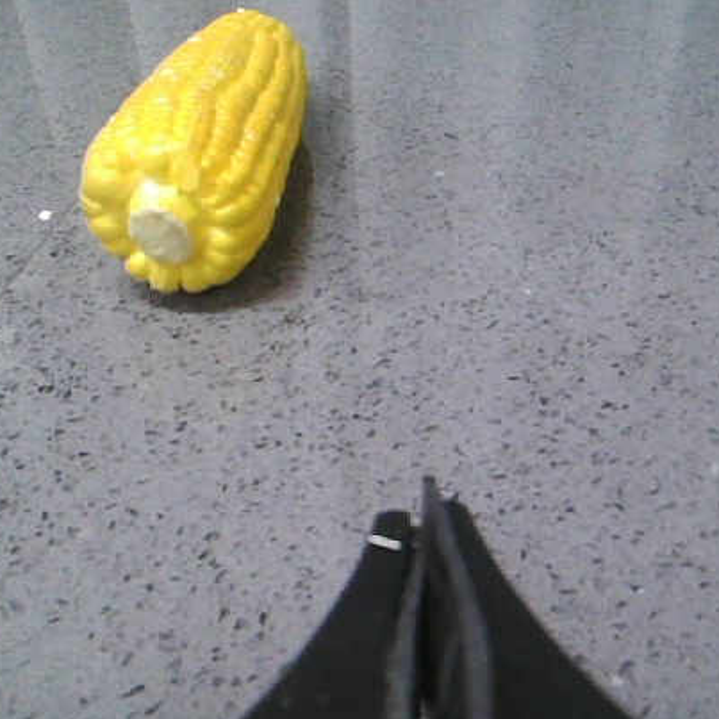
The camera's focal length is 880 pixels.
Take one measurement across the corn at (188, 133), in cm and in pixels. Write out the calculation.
Physical span ~ 5.4 cm
Edges: (136, 88), (278, 210)
Span in pixels = sqrt((278 - 136)**2 + (210 - 88)**2) = 187 px
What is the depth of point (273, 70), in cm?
28.9
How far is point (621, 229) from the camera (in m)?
0.282
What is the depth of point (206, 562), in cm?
17.3
